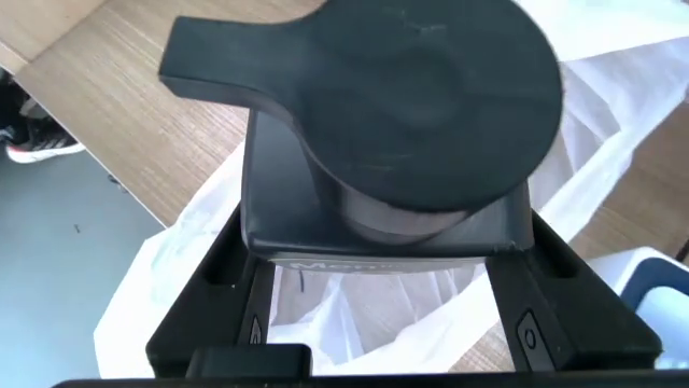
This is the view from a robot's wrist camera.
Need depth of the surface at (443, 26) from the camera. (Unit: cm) Approx. 5.2 centimeters.
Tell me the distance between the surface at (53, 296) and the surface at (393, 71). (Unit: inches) Approx. 52.8 inches.
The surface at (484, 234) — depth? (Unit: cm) Approx. 7.8 centimeters.
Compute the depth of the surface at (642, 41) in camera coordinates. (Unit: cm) Approx. 19.7 centimeters.
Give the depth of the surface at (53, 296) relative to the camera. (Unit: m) Approx. 1.020 meters.
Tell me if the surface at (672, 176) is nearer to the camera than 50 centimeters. Yes.
